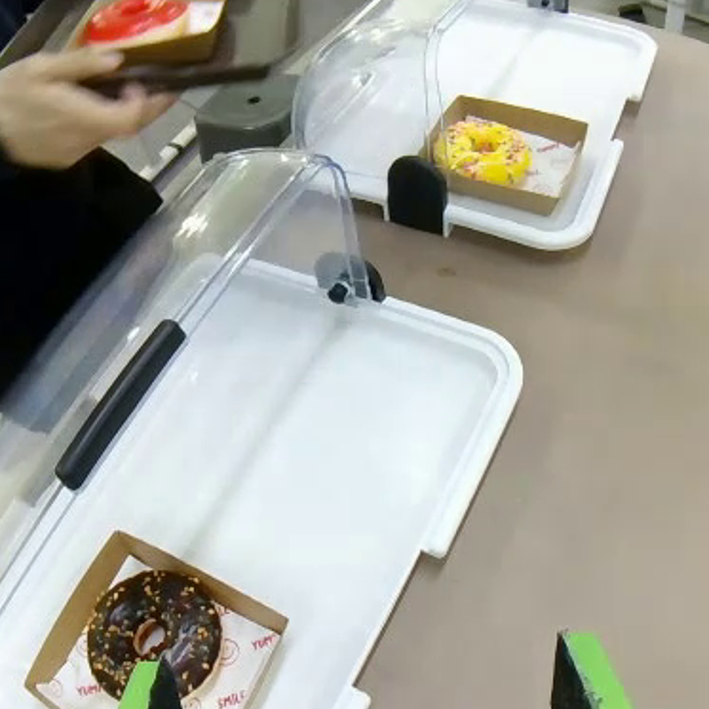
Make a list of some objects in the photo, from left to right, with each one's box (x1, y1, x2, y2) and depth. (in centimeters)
chocolate donut: [87, 570, 222, 699], 42.5 cm
cardboard tray: [418, 95, 589, 215], 62.0 cm
yellow donut: [435, 120, 532, 186], 59.5 cm

